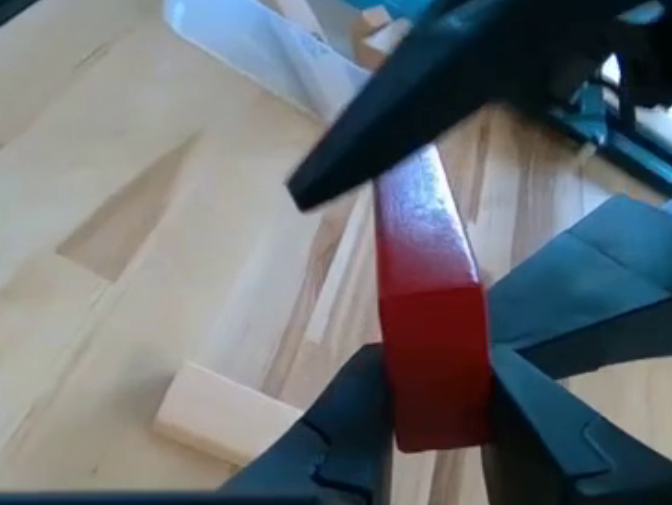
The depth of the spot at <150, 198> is 33.0 cm.
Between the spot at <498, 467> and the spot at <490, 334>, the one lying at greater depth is the spot at <490, 334>.
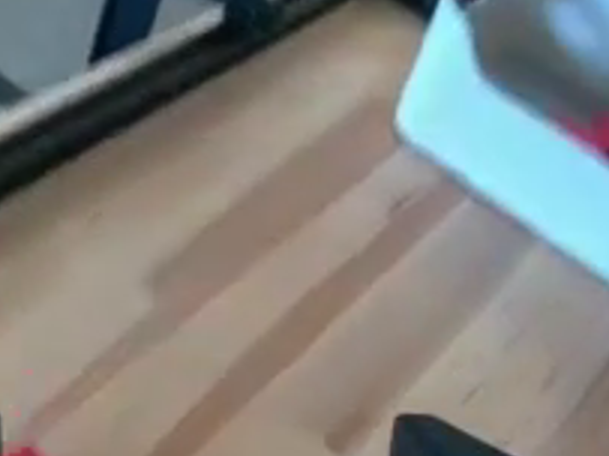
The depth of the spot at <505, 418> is 43.9 cm.
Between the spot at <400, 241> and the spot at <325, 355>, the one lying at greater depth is the spot at <400, 241>.
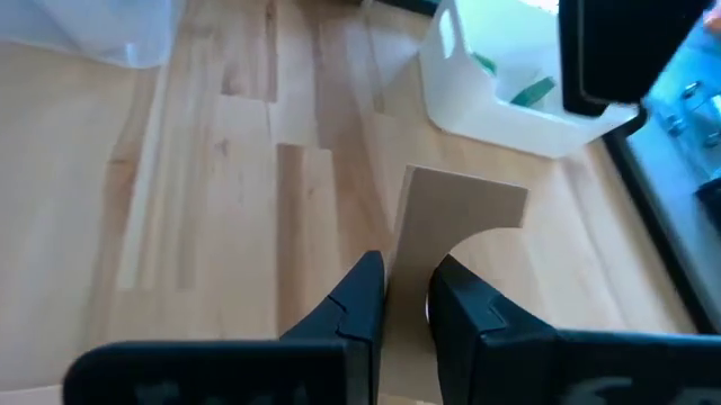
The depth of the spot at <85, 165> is 22.2 cm.
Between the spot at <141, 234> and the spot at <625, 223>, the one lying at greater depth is the spot at <625, 223>.
